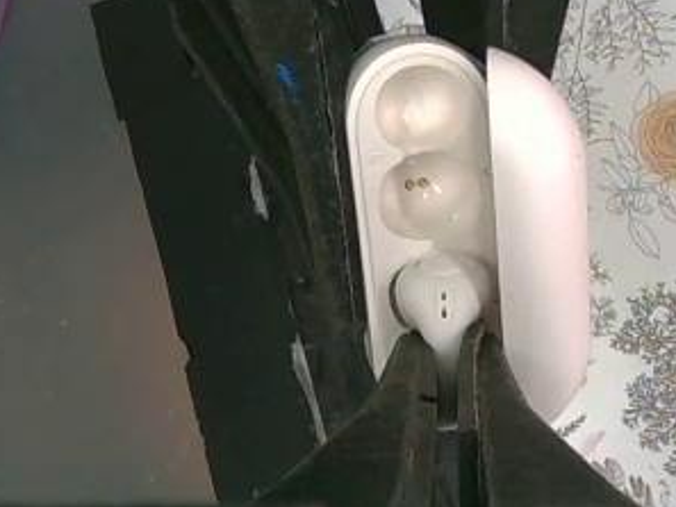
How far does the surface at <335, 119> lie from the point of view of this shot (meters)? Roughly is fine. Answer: That's 0.15m.
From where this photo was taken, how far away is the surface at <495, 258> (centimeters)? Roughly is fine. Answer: It's about 15cm away.
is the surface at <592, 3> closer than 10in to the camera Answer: no
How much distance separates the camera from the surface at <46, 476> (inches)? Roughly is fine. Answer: Looks like 17in.
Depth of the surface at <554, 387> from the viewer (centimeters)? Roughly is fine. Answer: Close to 14cm.
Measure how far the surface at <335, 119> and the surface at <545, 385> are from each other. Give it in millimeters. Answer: Straight line: 54mm.
